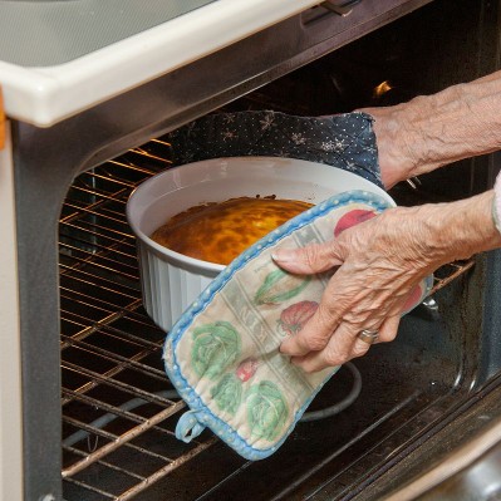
Distance of the oven mitt near (254, 337) from the lens? Report lengths in feet. A rough figure will do. Digits only. 5
